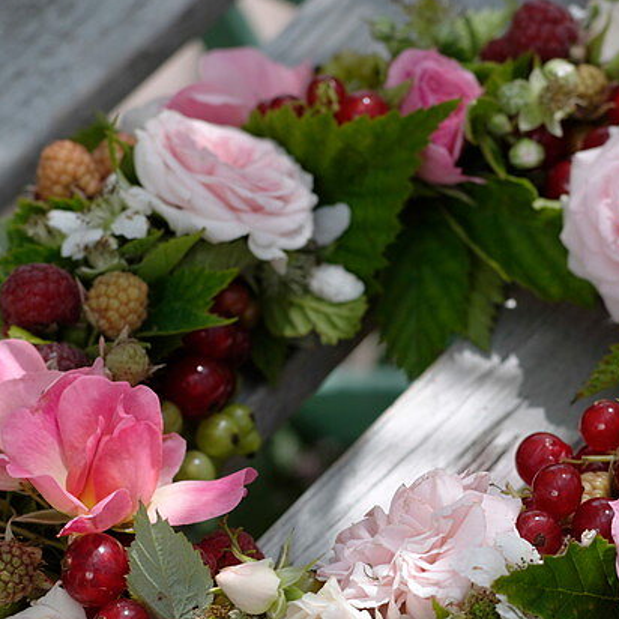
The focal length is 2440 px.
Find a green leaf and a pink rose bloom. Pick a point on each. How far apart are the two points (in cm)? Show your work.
Green leaf: at (358, 172), depth: about 73.5 cm
Pink rose bloom: at (78, 443), depth: about 66.3 cm
Difference across the image: about 11.3 cm
Depth difference = 73.5 - 66.3 = 7.2 cm
Distance = sqrt(difference across the image^2 + depth difference^2) = sqrt(11.3^2 + 7.2^2) = 13.4 cm
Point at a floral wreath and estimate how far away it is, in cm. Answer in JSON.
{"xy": [454, 576], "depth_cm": 65.3}
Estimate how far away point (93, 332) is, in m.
0.718
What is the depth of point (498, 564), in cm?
65.1
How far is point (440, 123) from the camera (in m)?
0.730
